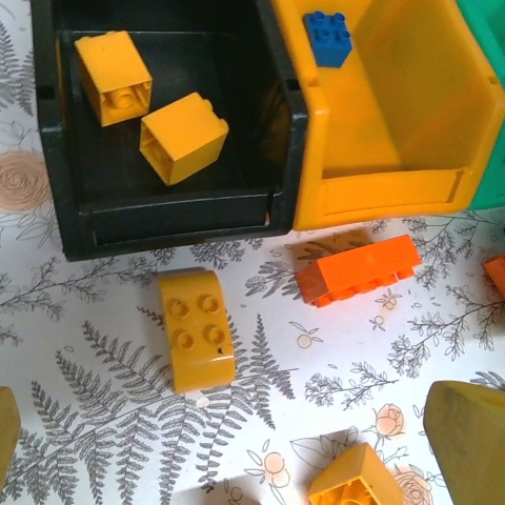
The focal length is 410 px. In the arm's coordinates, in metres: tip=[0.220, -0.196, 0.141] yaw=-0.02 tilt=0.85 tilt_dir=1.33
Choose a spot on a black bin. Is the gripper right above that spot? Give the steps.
Black bin: pixel (220, 49)
Spot straight below the gripper: (162, 408)
Offset right in the picture ≈ 0.030 m
Offset up in the picture ≈ 0.226 m
Picture right, in the arm's axes = (cos(yaw), sin(yaw)) = (cos(-0.02), sin(-0.02)) = (1.000, -0.020)
Picture up, in the arm's axes = (-sin(yaw), cos(yaw)) = (0.020, 1.000)
Move = offset right · picture right + offset up · picture up = 0.030 · (1.000, -0.020) + 0.226 · (0.020, 1.000) = (0.035, 0.225) m
Target = tip + move = (0.220, -0.196) + (0.035, 0.225) = (0.255, 0.029) m
Length of the move = √(0.035² + 0.225²) = 0.228 m
Lined up (within 0.02 m)? 0.228 ≥ 0.02, so no
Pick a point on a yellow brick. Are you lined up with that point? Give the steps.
Yellow brick: pixel (194, 309)
Spot straight below the gripper: (162, 408)
Offset right in the picture ≈ 0.013 m
Offset up in the picture ≈ 0.047 m
Picture right, in the arm's axes = (cos(yaw), sin(yaw)) = (cos(-0.02), sin(-0.02)) = (1.000, -0.020)
Picture up, in the arm's axes = (-sin(yaw), cos(yaw)) = (0.020, 1.000)
Move = offset right · picture right + offset up · picture up = 0.013 · (1.000, -0.020) + 0.047 · (0.020, 1.000) = (0.014, 0.047) m
Target = tip + move = (0.220, -0.196) + (0.014, 0.047) = (0.234, -0.149) m
Length of the move = √(0.014² + 0.047²) = 0.049 m
Lined up (within 0.02 m)? 0.049 ≥ 0.02, so no
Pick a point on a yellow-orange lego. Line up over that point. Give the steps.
Yellow-orange lego: pixel (182, 141)
Spot straight below the gripper: (162, 408)
Offset right in the picture ≈ 0.003 m
Offset up in the picture ≈ 0.137 m
Picture right, in the arm's axes = (cos(yaw), sin(yaw)) = (cos(-0.02), sin(-0.02)) = (1.000, -0.020)
Picture up, in the arm's axes = (-sin(yaw), cos(yaw)) = (0.020, 1.000)
Move = offset right · picture right + offset up · picture up = 0.003 · (1.000, -0.020) + 0.137 · (0.020, 1.000) = (0.006, 0.137) m
Target = tip + move = (0.220, -0.196) + (0.006, 0.137) = (0.226, -0.059) m
Length of the move = √(0.006² + 0.137²) = 0.137 m
Lined up already (within 0.02 m)? 0.137 ≥ 0.02, so no
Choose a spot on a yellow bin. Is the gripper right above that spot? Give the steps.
Yellow bin: pixel (406, 120)
Spot straight below the gripper: (162, 408)
Offset right in the picture ≈ 0.162 m
Offset up in the picture ≈ 0.185 m
Picture right, in the arm's axes = (cos(yaw), sin(yaw)) = (cos(-0.02), sin(-0.02)) = (1.000, -0.020)
Picture up, in the arm's axes = (-sin(yaw), cos(yaw)) = (0.020, 1.000)
Move = offset right · picture right + offset up · picture up = 0.162 · (1.000, -0.020) + 0.185 · (0.020, 1.000) = (0.166, 0.182) m
Target = tip + move = (0.220, -0.196) + (0.166, 0.182) = (0.386, -0.014) m
Length of the move = √(0.166² + 0.182²) = 0.246 m
Lined up (within 0.02 m)? 0.246 ≥ 0.02, so no
